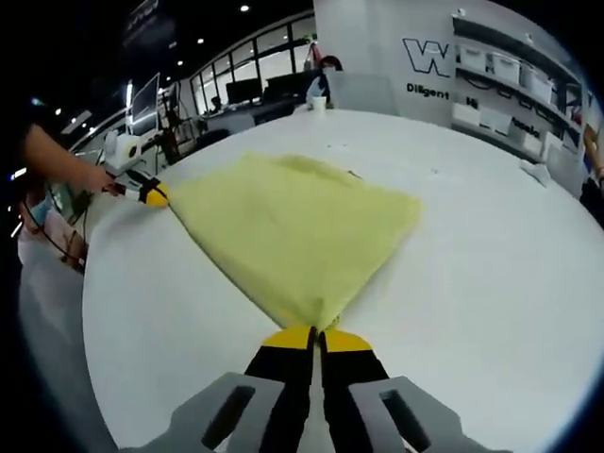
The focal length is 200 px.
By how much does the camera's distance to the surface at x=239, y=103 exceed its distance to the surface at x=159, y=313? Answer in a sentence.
The front-to-back separation from the surface at x=159, y=313 back to the surface at x=239, y=103 is 206.2 cm.
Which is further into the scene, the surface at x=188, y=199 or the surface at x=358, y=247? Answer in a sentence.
Of the surface at x=188, y=199 and the surface at x=358, y=247, the more remote from the camera is the surface at x=188, y=199.
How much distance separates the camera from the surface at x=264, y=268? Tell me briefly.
The camera depth at the surface at x=264, y=268 is 16.5 cm.
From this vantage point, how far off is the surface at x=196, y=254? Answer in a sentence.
Along the camera's viewing axis, the surface at x=196, y=254 is 19.8 cm out.
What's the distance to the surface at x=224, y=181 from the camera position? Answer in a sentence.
Measured from the camera, the surface at x=224, y=181 is 31.0 cm away.
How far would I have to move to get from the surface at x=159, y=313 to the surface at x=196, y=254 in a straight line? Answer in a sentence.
As the crow flies, the surface at x=159, y=313 to the surface at x=196, y=254 is 8.2 cm.
